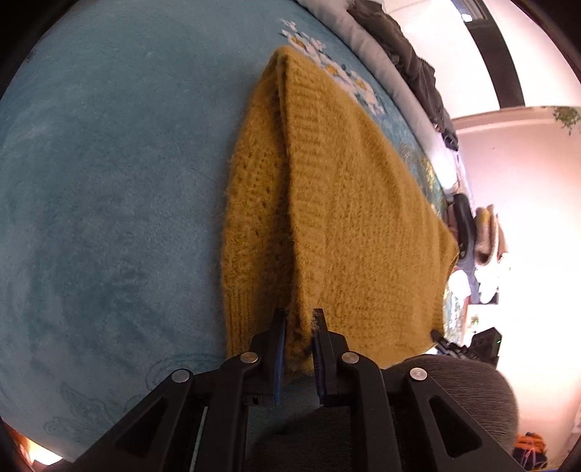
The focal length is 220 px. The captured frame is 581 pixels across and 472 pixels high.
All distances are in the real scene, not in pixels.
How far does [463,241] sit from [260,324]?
1.853ft

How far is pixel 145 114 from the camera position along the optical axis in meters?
0.103

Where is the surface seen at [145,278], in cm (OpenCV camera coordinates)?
(-8.6, 1.6, 10.7)

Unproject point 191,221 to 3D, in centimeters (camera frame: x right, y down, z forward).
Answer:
(-6.5, -1.8, 12.7)

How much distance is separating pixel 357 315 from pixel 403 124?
0.441 meters

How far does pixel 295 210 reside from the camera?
0.122 meters

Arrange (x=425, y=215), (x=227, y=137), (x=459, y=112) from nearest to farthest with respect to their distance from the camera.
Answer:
(x=227, y=137) < (x=425, y=215) < (x=459, y=112)

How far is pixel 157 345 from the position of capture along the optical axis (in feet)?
0.348

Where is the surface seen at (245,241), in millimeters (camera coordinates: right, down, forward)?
(-29, -5, 130)

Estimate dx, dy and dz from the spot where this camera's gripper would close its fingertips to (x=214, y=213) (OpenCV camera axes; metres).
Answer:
(-0.053, -0.059, 0.007)

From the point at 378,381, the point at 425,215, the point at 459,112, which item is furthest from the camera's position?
the point at 459,112

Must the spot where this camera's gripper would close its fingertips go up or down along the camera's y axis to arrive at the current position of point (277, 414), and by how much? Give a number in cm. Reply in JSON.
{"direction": "down", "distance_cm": 10.4}

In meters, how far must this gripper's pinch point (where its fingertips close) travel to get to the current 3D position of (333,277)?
0.036

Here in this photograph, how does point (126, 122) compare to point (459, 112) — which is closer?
point (126, 122)

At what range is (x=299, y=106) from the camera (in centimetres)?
12.7

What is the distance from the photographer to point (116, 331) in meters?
0.091

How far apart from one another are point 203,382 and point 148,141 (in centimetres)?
13.9

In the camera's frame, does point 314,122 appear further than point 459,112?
No

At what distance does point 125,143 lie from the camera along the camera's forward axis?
0.096 meters

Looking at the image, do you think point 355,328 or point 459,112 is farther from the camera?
point 459,112

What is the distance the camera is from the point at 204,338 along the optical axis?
12.6cm

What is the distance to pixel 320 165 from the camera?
137mm

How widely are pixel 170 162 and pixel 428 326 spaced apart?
395 millimetres

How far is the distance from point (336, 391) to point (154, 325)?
106 millimetres

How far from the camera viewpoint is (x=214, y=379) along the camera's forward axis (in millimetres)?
70

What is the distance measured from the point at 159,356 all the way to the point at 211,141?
14.7 cm

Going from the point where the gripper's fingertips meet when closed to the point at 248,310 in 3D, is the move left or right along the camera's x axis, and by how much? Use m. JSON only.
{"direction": "left", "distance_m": 0.028}
